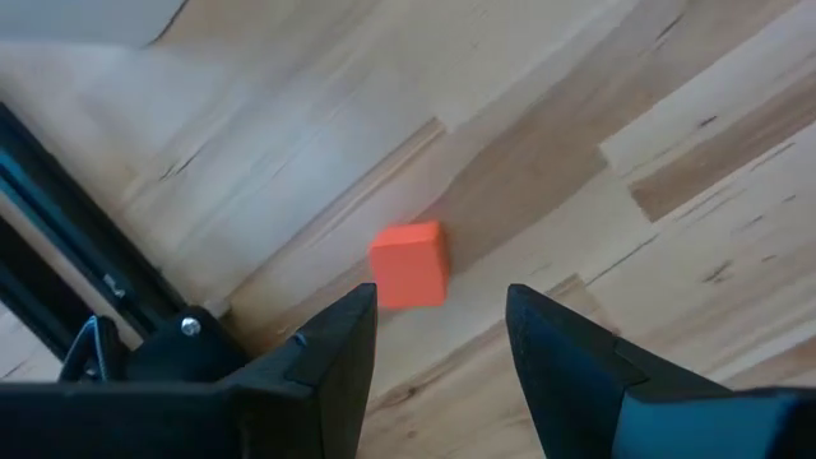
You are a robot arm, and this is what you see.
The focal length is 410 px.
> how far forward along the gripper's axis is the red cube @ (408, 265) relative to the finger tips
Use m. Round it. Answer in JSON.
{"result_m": 0.07}
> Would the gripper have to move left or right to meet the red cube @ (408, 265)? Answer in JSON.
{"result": "left"}
